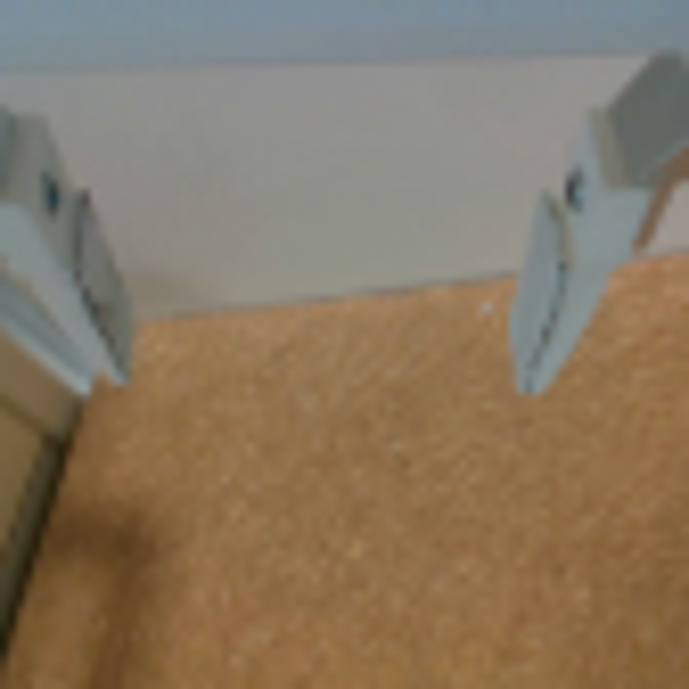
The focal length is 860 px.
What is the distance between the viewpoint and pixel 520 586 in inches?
15.37

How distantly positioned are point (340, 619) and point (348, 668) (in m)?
0.023

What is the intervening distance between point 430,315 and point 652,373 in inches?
4.95

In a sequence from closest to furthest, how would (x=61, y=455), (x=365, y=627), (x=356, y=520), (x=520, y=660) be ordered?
1. (x=520, y=660)
2. (x=365, y=627)
3. (x=356, y=520)
4. (x=61, y=455)

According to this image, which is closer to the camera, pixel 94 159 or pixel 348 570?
pixel 348 570

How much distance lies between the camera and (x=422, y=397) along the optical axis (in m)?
0.462

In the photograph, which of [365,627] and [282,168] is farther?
[282,168]

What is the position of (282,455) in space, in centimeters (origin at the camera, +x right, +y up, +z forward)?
(-3.8, -6.1, 47.5)

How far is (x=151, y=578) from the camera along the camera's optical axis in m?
0.463

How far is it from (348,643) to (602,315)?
20.8 cm

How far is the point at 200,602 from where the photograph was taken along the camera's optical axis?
0.445 metres

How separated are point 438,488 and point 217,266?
196 millimetres

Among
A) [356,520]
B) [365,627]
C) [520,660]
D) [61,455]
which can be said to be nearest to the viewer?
[520,660]

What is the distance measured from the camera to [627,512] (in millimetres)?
390

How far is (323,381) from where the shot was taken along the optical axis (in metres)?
0.492

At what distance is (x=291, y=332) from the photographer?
521 millimetres

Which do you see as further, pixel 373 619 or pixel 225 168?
pixel 225 168

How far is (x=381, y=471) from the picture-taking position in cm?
44.7

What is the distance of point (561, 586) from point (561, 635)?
21mm

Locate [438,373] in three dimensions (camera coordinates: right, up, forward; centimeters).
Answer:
(4.7, -1.5, 46.7)

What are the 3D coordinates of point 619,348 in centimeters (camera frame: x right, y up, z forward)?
(13.4, -0.1, 43.5)

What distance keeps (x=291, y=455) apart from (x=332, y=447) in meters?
0.024

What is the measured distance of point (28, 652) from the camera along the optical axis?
46.5cm
